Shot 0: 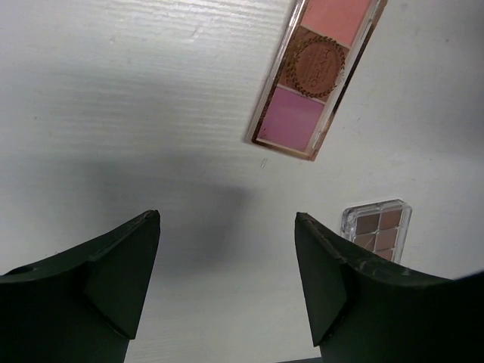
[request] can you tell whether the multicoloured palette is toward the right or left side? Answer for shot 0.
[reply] Right.
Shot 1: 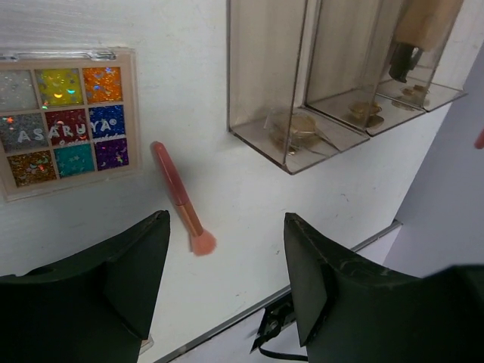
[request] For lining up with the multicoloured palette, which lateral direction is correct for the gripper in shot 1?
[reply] Left.
